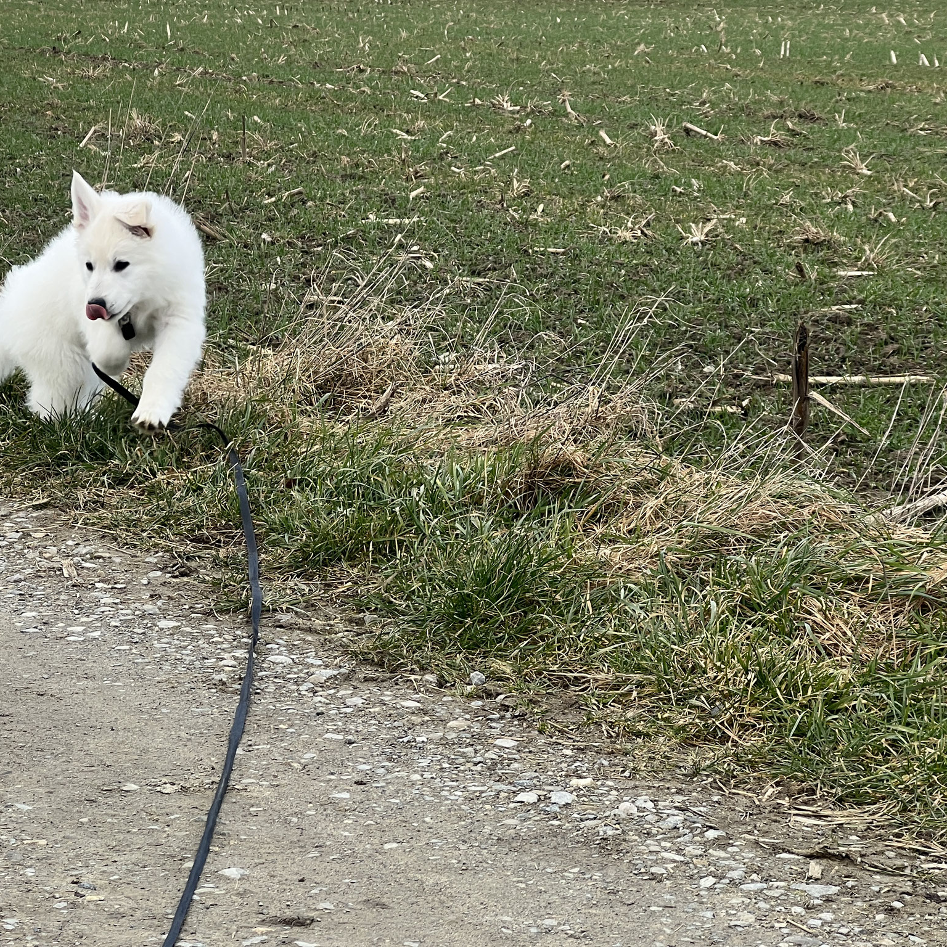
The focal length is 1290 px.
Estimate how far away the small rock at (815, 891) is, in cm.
305.9
